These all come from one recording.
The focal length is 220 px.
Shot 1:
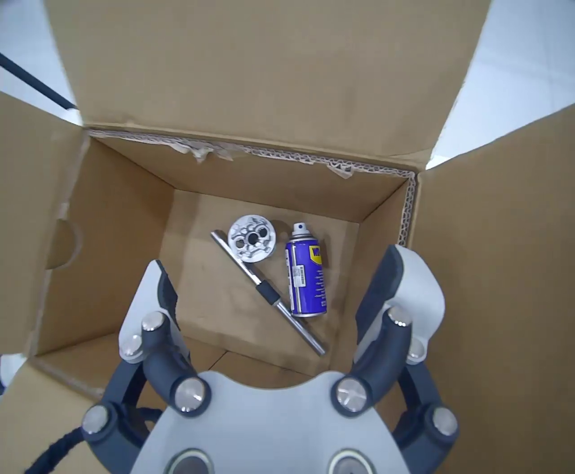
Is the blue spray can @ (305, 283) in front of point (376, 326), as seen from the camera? No.
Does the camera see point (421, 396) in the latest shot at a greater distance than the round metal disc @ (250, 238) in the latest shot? No.
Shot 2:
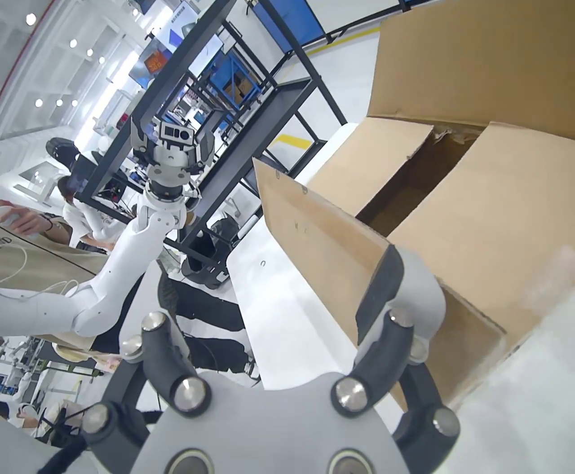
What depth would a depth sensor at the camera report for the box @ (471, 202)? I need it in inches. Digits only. 6.8
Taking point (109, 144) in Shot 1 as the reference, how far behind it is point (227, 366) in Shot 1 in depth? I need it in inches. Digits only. 2.2
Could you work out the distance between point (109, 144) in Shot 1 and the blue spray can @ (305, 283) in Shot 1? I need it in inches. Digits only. 9.9
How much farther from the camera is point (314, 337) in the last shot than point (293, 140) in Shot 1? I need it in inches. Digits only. 9.6
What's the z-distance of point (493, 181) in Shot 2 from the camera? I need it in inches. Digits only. 6.7
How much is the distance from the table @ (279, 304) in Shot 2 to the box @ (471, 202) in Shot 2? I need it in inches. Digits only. 15.8
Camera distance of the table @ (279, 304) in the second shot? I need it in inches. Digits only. 19.3
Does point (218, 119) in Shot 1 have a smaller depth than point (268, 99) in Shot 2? Yes.
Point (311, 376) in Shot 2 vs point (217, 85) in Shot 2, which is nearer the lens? point (311, 376) in Shot 2
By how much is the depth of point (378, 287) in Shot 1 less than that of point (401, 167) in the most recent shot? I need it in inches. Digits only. 6.1
